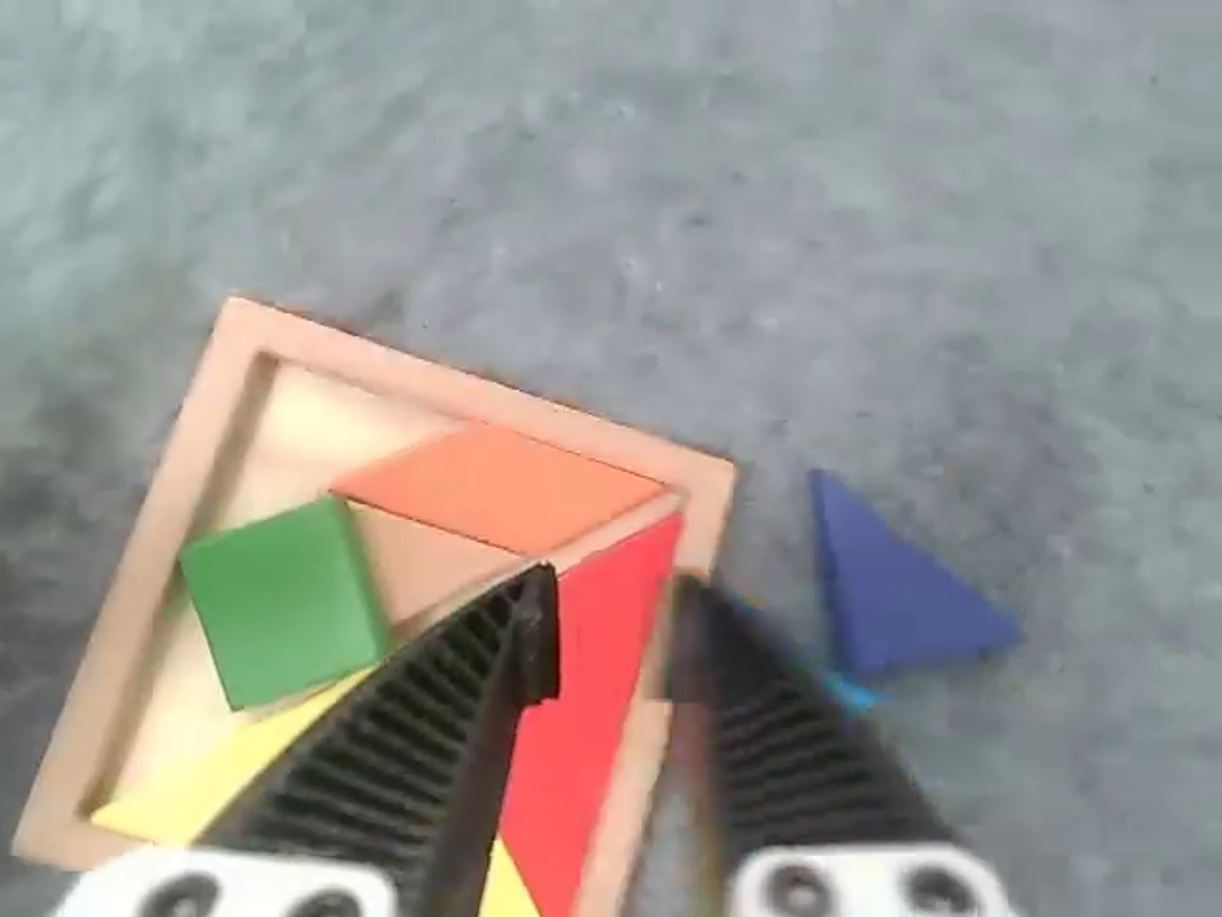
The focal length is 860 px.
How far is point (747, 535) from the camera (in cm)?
21.3
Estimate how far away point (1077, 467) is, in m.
0.230
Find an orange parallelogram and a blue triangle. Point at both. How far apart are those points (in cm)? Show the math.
Orange parallelogram: pixel (506, 488), depth ~ 19.5 cm
Blue triangle: pixel (888, 583), depth ~ 20.8 cm
Difference across the image ~ 9.3 cm
Depth difference = 20.8 - 19.5 = 1.3 cm
Straight-line distance = sqrt(difference across the image**2 + depth difference**2) = sqrt(9.3**2 + 1.3**2) = 9.4 cm
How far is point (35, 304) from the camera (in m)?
0.194
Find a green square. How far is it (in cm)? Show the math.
Pixel: (283, 598)
Edge pixels: (260, 522), (316, 688)
Size in pixels = sqrt((316 - 260)**2 + (688 - 522)**2) = 175 px
Physical size ~ 3.7 cm
Depth = focal length * physical size / size in pixels = 860 * 3.7 / 175 = 18.2 cm
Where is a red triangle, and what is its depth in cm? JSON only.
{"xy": [596, 717], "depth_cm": 19.3}
